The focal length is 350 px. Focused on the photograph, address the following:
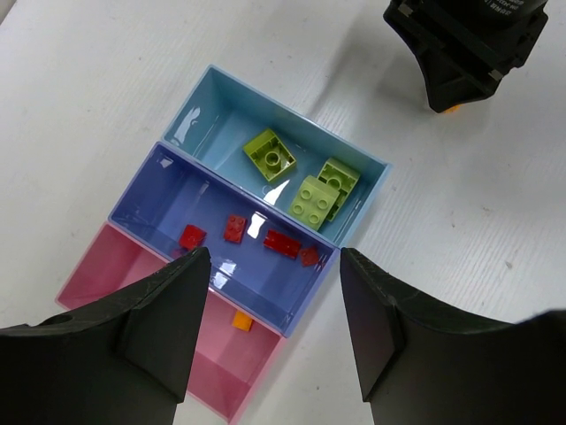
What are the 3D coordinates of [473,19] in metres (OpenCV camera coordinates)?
(0.121, -0.127, 0.221)

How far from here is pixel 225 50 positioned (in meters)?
0.353

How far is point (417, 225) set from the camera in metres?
0.322

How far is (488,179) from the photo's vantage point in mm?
323

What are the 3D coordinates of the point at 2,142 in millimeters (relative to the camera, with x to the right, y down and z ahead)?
(-295, -77, 356)

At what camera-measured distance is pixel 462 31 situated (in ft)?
0.735

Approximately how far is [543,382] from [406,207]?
30.2 cm

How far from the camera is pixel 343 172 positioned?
295 mm

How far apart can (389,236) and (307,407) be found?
17.2cm

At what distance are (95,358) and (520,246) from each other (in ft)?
1.163

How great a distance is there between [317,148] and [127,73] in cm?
21.8

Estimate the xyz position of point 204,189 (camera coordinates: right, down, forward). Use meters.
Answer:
(-0.078, -0.027, 0.334)

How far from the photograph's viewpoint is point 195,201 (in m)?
0.334

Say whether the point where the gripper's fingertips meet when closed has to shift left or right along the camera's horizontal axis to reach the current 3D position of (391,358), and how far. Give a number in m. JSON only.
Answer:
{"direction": "right", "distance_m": 0.029}

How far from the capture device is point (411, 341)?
0.064 meters

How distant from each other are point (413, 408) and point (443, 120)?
319 millimetres

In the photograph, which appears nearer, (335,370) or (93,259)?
(93,259)

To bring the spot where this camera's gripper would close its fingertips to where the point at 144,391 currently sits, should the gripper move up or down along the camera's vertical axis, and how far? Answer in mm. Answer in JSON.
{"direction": "down", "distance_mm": 26}

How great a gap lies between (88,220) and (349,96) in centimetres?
28.6

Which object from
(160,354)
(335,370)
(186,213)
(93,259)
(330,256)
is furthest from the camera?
(186,213)

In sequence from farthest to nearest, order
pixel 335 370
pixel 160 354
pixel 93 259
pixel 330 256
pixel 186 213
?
pixel 186 213, pixel 335 370, pixel 93 259, pixel 330 256, pixel 160 354

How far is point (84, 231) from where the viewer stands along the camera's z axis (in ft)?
1.117

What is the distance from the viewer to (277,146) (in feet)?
1.064

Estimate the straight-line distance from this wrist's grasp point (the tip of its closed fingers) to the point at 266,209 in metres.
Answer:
0.119

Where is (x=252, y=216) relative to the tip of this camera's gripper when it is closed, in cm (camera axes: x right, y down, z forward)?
(-2.5, -1.7, 17.9)

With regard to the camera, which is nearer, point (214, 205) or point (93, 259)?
point (93, 259)

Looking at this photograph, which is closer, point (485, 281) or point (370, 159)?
point (370, 159)
